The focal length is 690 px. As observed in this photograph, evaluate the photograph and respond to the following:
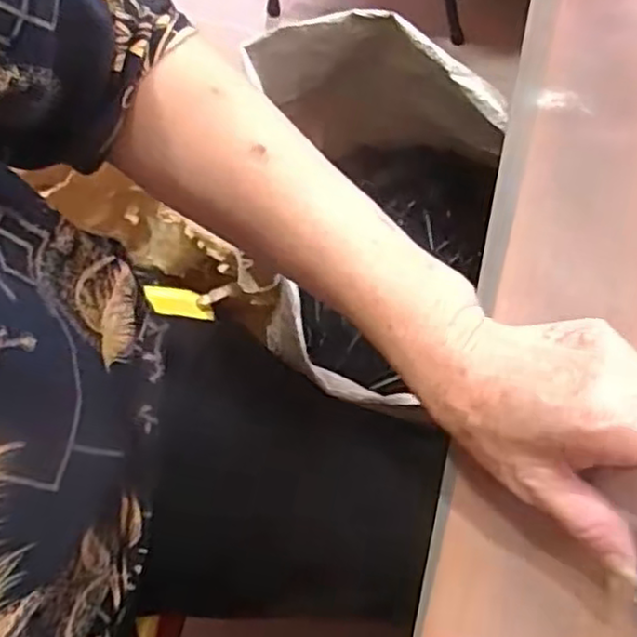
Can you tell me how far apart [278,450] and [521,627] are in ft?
0.608

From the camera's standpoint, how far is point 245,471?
0.433 meters

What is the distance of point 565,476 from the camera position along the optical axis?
0.278m

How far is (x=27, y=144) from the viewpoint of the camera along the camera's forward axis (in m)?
0.325

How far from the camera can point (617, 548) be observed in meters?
0.270

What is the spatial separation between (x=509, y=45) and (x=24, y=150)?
1.008 m

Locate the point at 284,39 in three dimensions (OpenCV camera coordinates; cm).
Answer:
(-2.5, -22.7, 55.0)

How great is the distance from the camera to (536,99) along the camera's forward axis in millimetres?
399

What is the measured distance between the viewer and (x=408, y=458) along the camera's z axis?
449mm

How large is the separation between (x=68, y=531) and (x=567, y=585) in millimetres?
243

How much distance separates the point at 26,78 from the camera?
0.282 metres

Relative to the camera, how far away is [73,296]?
370 millimetres

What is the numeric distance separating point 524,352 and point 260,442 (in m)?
0.208

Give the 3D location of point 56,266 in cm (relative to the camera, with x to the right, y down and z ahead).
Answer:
(-12.2, -2.7, 35.8)

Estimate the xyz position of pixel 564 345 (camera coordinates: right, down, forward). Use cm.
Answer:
(10.6, 1.1, 28.3)

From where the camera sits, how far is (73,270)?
37.0 cm

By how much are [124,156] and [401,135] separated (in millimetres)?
390
